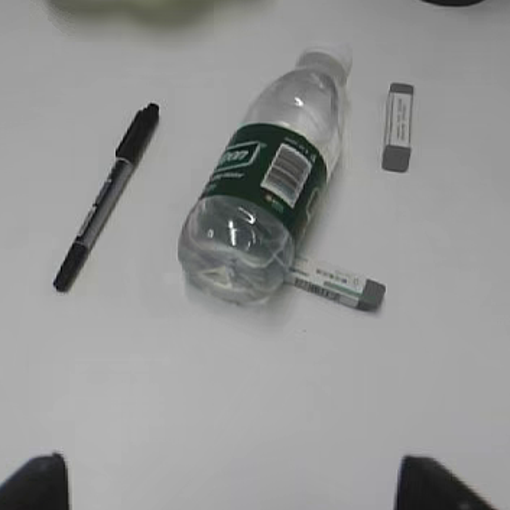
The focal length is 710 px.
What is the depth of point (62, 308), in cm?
38.0
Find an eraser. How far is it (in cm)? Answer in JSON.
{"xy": [398, 132], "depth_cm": 43.5}
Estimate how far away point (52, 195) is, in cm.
41.7
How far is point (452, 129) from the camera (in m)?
0.451
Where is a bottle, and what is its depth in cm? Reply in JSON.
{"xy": [250, 215], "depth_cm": 34.7}
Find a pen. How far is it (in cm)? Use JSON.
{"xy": [129, 153], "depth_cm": 42.2}
